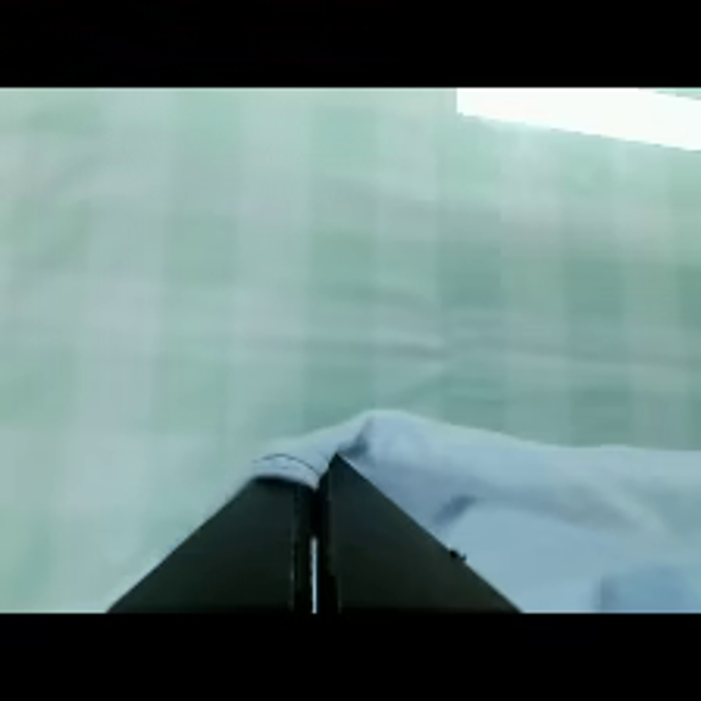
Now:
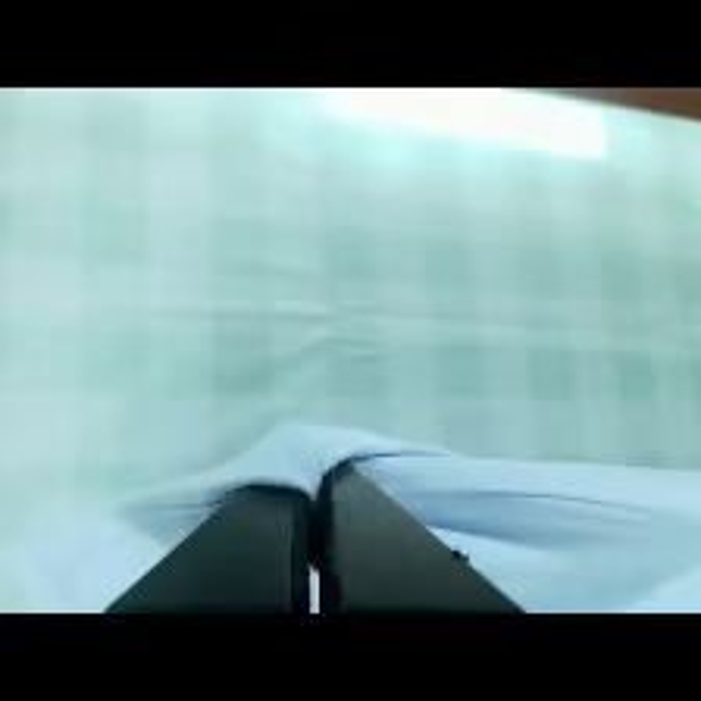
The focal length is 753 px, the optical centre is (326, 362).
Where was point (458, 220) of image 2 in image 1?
[608, 243]
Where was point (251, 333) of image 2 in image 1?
[350, 370]
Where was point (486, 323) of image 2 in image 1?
[638, 369]
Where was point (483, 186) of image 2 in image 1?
[642, 202]
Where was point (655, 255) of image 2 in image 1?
out of view
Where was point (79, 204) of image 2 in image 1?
[165, 216]
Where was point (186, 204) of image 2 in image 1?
[284, 218]
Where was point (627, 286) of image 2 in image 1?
out of view
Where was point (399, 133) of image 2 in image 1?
[540, 137]
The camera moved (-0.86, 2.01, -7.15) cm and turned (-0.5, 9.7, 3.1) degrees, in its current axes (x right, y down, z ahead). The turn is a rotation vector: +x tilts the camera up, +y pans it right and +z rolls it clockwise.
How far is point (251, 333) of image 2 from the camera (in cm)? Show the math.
Same point in image 1: (350, 370)
Lens distortion: small
Corrected for the turn = (350, 370) rotated by (0.5, -9.7, -3.1) degrees = (222, 366)
Shift in y = 366 − 333 = 33 px
Pixels from centre = 366 − 362 = 4 px
Depth = (focal length × move down − pixels from centre × move ahead) / shift = (753 × 2.01 − 4 × (-7.15)) / 33 = (1513.53 − (-28.6)) / 33 = 1542.13 / 33 = 46.7 cm
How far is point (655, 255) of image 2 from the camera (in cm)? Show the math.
Same point in image 1: out of view, so can't triangulate
Estimated depth ≈ 61.2 cm
